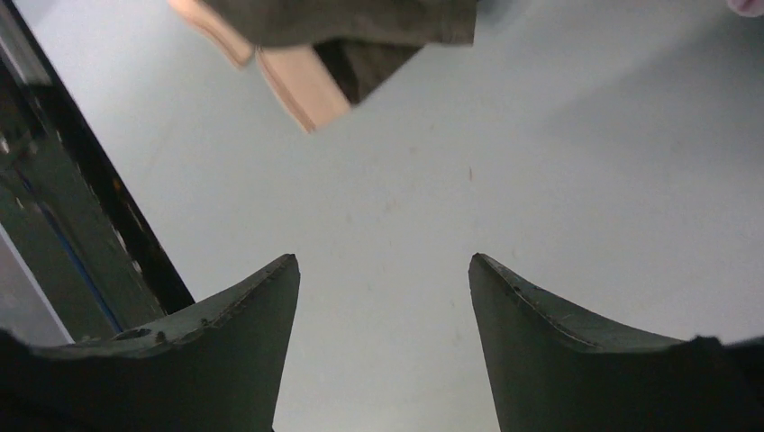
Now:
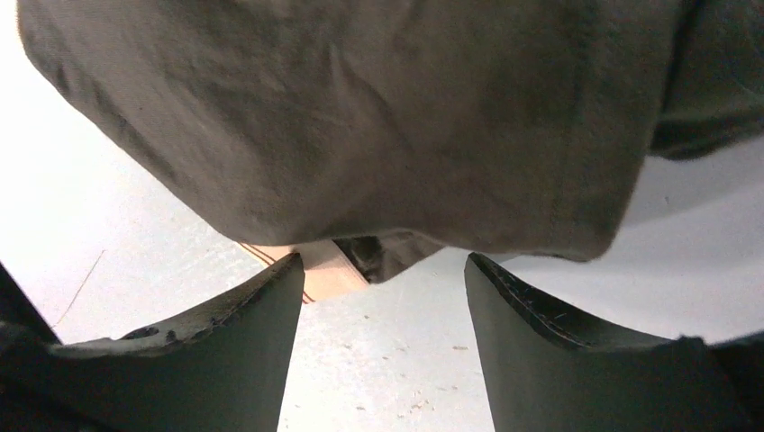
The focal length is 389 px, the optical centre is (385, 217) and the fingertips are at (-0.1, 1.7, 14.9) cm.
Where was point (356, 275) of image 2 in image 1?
[340, 95]
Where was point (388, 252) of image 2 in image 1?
[358, 75]
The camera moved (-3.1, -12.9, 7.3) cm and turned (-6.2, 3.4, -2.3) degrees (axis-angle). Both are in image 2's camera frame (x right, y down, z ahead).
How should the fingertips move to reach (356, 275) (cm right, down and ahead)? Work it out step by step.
In image 1: (340, 95)
Lens distortion: small
Without the rotation = (340, 95) rotated by (6.2, -3.4, 2.3) degrees = (320, 43)
Shift in y = 43 − 275 = -232 px
Pixels from centre = 43 − 217 = -174 px
Depth = (focal length × move down − pixels from centre × move ahead) / shift = (389 × (-12.9) − (-174) × 7.3) / (-232) = (-5018.1 − (-1270.2)) / (-232) = -3747.9 / (-232) = 16.2 cm
Right of the camera = (x − centre x) × depth / focal length = (356 − 385) × 16.2 / 389 = -1.2 cm
Down from the camera = (y − centre y) × depth / focal length = (275 − 217) × 16.2 / 389 = 2.4 cm
From the fingertips = (right, down, depth) − fingertips = (-1.2, 2.4, 16.2) − (-0.1, 1.7, 14.9) = (-1.1, 0.7, 1.3) cm
Between the fingers? maybe
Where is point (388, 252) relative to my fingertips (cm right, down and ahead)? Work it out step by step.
In image 1: (358, 75)
Lens distortion: small
Without the rotation = (358, 75) rotated by (6.2, -3.4, 2.3) degrees = (340, 23)
Shift in y = 23 − 252 = -229 px
Pixels from centre = 23 − 217 = -194 px
Depth = (focal length × move down − pixels from centre × move ahead) / shift = (389 × (-12.9) − (-194) × 7.3) / (-229) = (-5018.1 − (-1416.2)) / (-229) = -3601.9 / (-229) = 15.7 cm
Right of the camera = (x − centre x) × depth / focal length = (388 − 385) × 15.7 / 389 = 0.1 cm
Down from the camera = (y − centre y) × depth / focal length = (252 − 217) × 15.7 / 389 = 1.4 cm
From the fingertips = (right, down, depth) − fingertips = (0.1, 1.4, 15.7) − (-0.1, 1.7, 14.9) = (0.2, -0.3, 0.8) cm
Between the fingers? maybe
